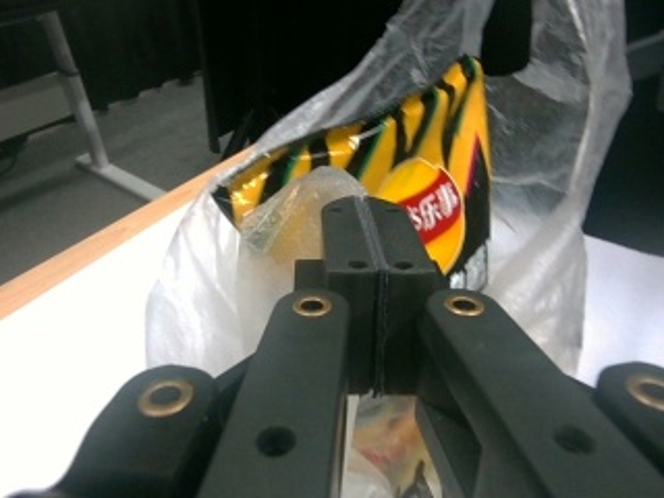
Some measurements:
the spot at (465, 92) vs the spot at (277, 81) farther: The spot at (277, 81).
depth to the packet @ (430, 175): 20.4 cm.
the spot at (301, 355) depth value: 6.5 cm.
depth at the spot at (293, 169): 17.1 cm.
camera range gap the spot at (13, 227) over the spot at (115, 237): 107.4 cm.
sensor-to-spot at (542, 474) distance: 4.7 cm.
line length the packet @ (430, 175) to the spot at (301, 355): 15.4 cm.
